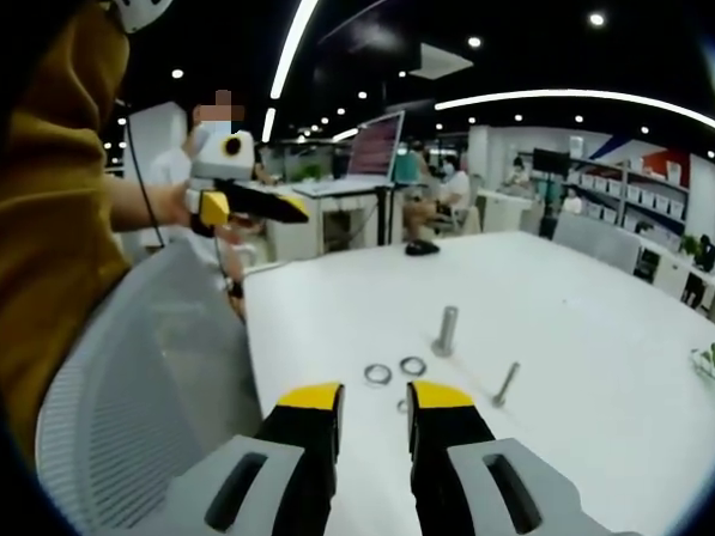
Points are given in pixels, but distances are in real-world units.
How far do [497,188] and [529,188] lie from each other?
82.6 cm

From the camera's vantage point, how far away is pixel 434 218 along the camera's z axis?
93.21 inches

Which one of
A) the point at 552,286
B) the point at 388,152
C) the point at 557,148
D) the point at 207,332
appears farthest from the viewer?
the point at 557,148

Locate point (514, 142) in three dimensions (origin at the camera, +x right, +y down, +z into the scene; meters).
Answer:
(3.158, -2.568, 3.973)

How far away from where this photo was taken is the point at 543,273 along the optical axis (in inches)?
22.44

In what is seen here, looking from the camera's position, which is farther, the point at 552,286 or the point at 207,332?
the point at 552,286

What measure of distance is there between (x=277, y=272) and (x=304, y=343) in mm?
267

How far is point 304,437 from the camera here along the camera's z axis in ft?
0.205

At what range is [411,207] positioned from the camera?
246.0 cm

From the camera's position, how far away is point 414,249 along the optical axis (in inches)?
26.65

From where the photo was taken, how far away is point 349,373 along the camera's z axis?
28.1cm

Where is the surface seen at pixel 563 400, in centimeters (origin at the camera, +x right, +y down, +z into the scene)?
(25.0, 16.2, 20.0)

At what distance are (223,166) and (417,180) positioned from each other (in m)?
1.994

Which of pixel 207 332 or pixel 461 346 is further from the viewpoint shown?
pixel 461 346

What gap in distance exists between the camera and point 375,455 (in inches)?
7.11

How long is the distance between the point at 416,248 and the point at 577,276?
52.0cm

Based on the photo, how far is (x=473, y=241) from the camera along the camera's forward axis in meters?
0.832

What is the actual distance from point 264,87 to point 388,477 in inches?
178.61

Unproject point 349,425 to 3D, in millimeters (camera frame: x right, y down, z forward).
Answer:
(-9, 154, 214)

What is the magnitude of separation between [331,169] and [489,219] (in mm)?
2668

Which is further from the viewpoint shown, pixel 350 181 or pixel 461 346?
pixel 350 181

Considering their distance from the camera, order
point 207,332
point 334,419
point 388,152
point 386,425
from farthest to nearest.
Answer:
1. point 388,152
2. point 207,332
3. point 386,425
4. point 334,419

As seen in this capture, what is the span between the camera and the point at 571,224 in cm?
89.1
